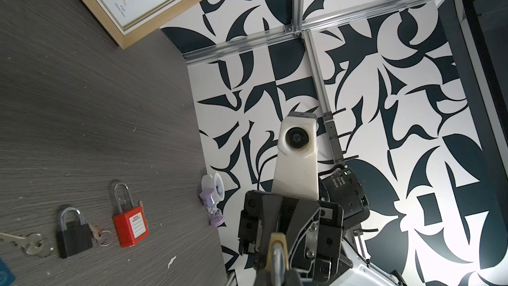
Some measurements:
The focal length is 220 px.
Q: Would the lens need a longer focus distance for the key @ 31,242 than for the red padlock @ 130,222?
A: No.
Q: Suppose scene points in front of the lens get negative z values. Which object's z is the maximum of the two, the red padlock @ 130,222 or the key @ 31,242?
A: The key.
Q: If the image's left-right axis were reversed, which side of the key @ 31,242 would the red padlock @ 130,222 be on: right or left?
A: Left.
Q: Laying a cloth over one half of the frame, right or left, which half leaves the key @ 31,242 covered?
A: Left.
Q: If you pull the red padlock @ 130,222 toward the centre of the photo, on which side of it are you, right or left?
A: Right.
